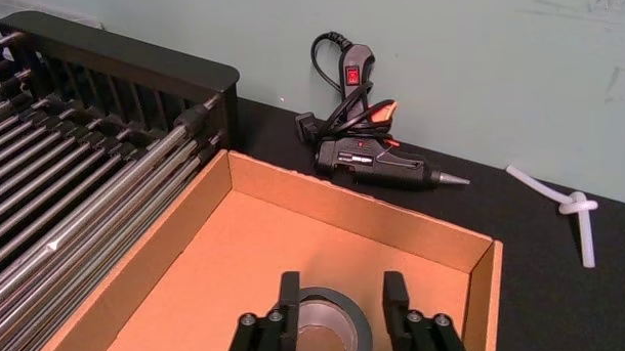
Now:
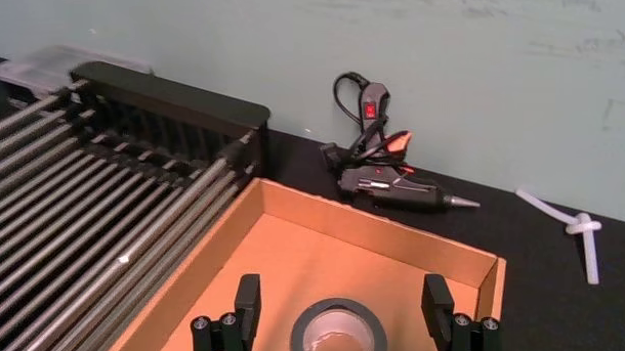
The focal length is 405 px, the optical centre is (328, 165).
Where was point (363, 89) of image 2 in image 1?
[345, 52]
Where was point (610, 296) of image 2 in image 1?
[606, 280]
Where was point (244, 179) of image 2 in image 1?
[208, 151]
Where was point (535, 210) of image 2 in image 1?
[527, 188]
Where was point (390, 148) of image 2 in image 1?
[374, 119]
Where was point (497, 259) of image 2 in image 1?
[493, 242]
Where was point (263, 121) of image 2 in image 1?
[231, 84]
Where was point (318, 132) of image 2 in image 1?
[293, 100]
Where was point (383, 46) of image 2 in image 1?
[369, 2]
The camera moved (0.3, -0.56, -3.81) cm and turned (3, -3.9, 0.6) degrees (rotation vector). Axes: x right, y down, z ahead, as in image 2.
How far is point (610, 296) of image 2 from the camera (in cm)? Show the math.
Match in image 1: (606, 280)
Lens distortion: small
Without the rotation = (606, 280) rotated by (-3, 3.9, -0.6) degrees = (655, 307)
Parallax in x = 655 - 610 = 45 px
Pixels from centre = 655 - 328 = 327 px
Depth = (focal length * move right - pixels from centre * move ahead) / parallax = (405 * 0.3 - 327 * (-3.81)) / 45 = (121.5 - (-1245.87)) / 45 = 1367.37 / 45 = 30.4 cm
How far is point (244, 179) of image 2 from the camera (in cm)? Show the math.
Match in image 1: (208, 151)
Lens distortion: small
Without the rotation = (208, 151) rotated by (-3, 3.9, -0.6) degrees = (237, 173)
Parallax in x = 237 - 244 = -7 px, too small to triangulate
Depth by eye ~ 32.8 cm
